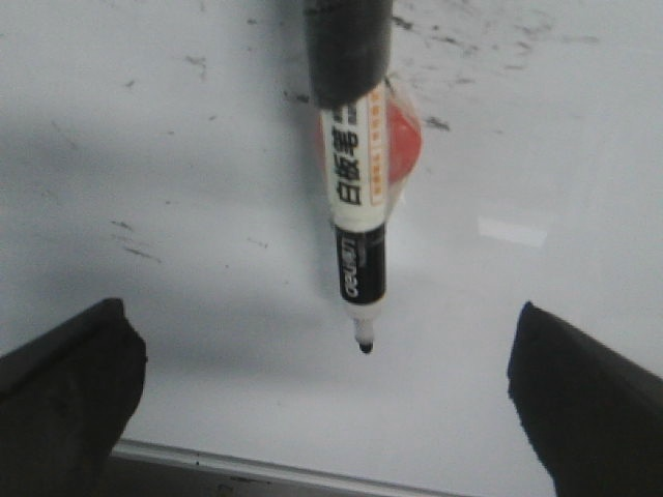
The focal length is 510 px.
(1) Is the gap between the camera and the spot at column 347, row 255 smaller than 300 mm? (yes/no)
Solution: yes
(2) depth of the spot at column 91, row 337
Use a full sentence.
Solution: The distance between the lens and the spot at column 91, row 337 is 82 mm.
(3) How far is the spot at column 86, row 152 from where the picture was taken? Use a full sentence.
Solution: The spot at column 86, row 152 lies at roughly 159 mm from the camera.
(4) I want to know how far the spot at column 408, row 106 is from the camera. Use a full sentence.
Solution: The spot at column 408, row 106 has a depth from the camera of 137 mm.
(5) Hey, which is nearer the camera, the spot at column 220, row 283 or the spot at column 178, row 446? Use a full sentence.
Solution: For the spot at column 220, row 283 versus the spot at column 178, row 446, closer to the camera is the spot at column 220, row 283.
(6) Camera distance of the spot at column 550, row 136? Use a full sentence.
Solution: The depth of the spot at column 550, row 136 is 145 mm.
